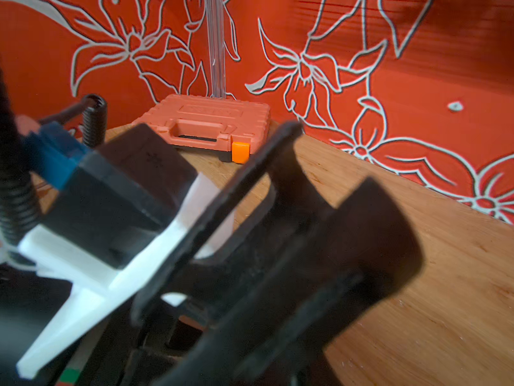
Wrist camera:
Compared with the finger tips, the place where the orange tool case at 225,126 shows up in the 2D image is higher.
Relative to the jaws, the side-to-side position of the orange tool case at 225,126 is 2.8 inches to the left.
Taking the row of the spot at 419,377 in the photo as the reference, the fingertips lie above it.
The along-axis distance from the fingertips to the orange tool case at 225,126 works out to 15.0 inches.
